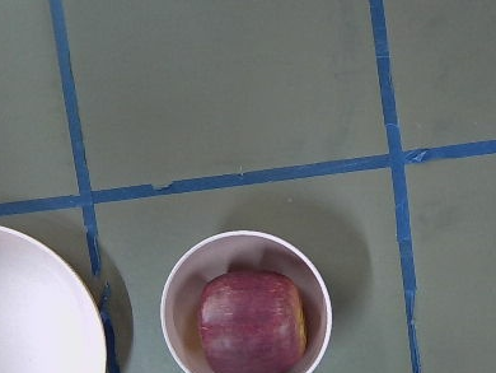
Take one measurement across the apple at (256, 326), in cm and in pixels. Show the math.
Actual span ≈ 7.3 cm
Opposite edges: (199, 326), (304, 326)
Span in pixels = 304 − 199 = 105 px
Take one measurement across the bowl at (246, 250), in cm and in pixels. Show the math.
Actual span ≈ 12.0 cm
Opposite edges: (162, 315), (331, 315)
Span in pixels = 331 − 162 = 169 px
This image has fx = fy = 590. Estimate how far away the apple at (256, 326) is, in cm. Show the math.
Distance = focal length × actual span ÷ span in pixels = 590 × 7.3 ÷ 105 = 41.0 cm
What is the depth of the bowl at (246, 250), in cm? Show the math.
Distance = focal length × actual span ÷ span in pixels = 590 × 12.0 ÷ 169 = 41.9 cm
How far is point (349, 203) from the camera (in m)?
0.450
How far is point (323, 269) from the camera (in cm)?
45.9
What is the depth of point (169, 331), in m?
0.418
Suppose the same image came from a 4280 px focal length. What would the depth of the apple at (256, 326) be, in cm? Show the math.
Distance = focal length × actual span ÷ span in pixels = 4280 × 7.3 ÷ 105 = 297.6 cm
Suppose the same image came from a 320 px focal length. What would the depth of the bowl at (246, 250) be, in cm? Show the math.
Distance = focal length × actual span ÷ span in pixels = 320 × 12.0 ÷ 169 = 22.7 cm
